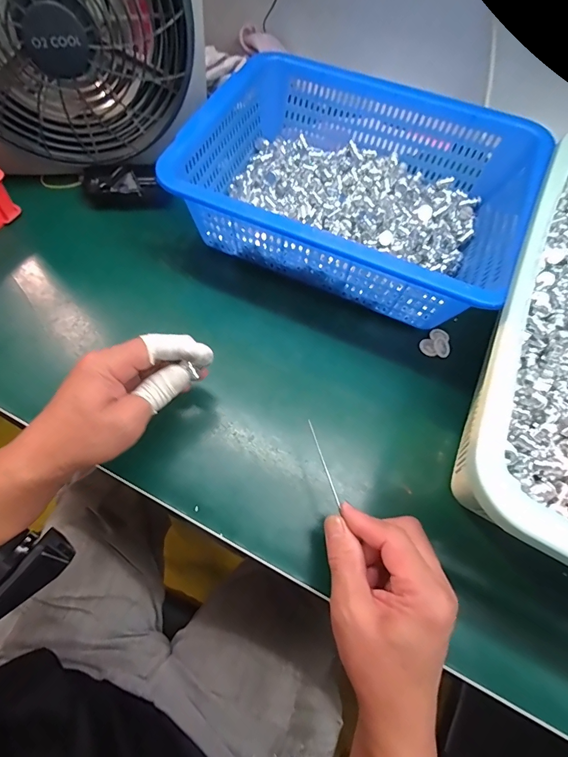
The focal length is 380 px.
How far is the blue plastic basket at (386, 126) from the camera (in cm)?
41.7
